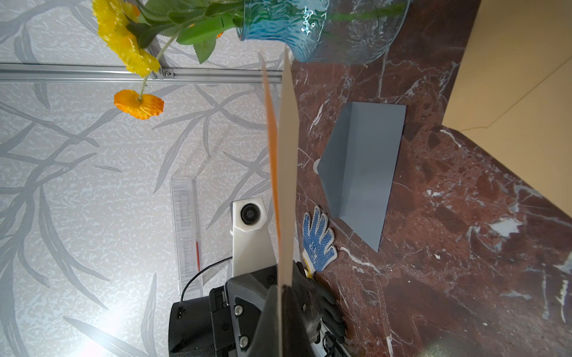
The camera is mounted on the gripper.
Move the end effector until it points at the envelope near (509, 108) — how far in each direction, sideways and vertical?
a: right 19.3 cm and down 6.2 cm
b: left 19.3 cm and up 6.2 cm
c: right 19.3 cm and up 6.2 cm
d: left 19.3 cm and down 6.2 cm
-> c
How much approach distance remains between the fingertips and the envelope near (509, 108)?
a: 24.3 cm
b: 16.8 cm
c: 11.6 cm
-> c
